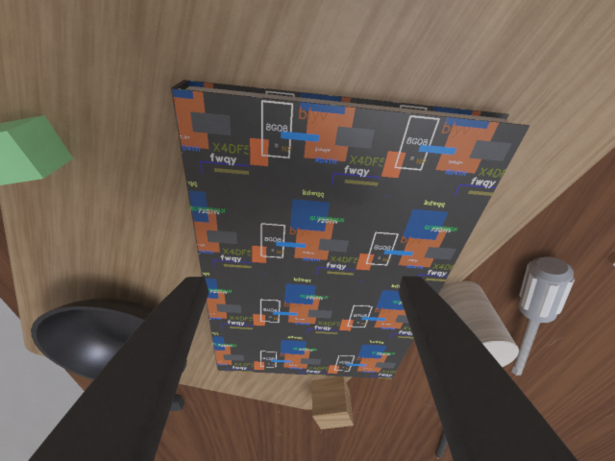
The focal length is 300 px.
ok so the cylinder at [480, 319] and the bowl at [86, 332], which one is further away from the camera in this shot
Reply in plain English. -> The bowl is further.
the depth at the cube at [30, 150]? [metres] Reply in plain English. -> The depth is 0.124 m.
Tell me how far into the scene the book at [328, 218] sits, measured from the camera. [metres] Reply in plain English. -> 0.147 m, roughly.
